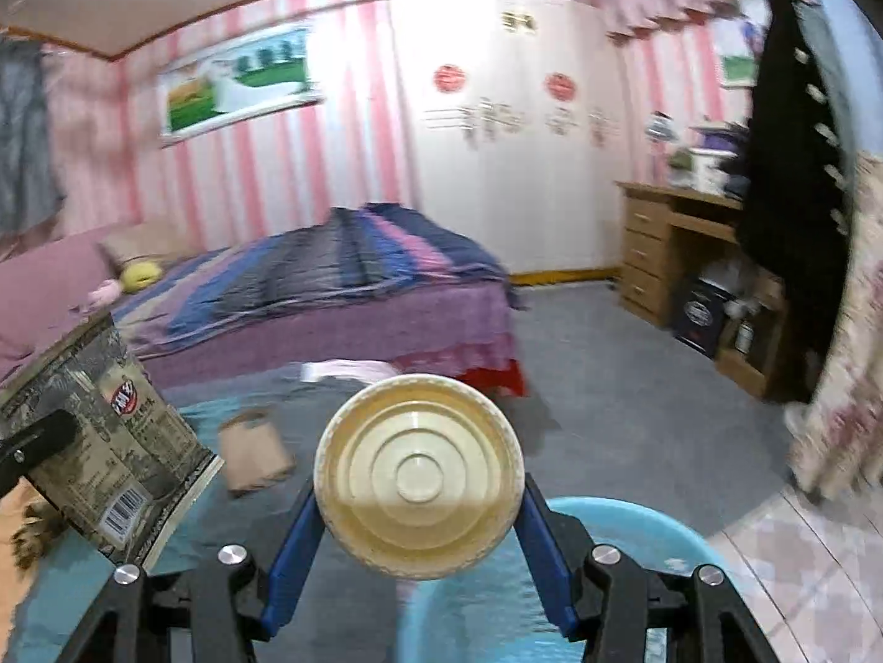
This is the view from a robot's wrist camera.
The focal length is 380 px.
- Someone behind the camera is looking at the printed packet at pixel (105, 445). Which way should they turn their head to see the cream paper cup, right or left?
= right
- To grab the cream paper cup from the side while staying clear of the printed packet at pixel (105, 445), approach from its left or right side, camera's view?
= right
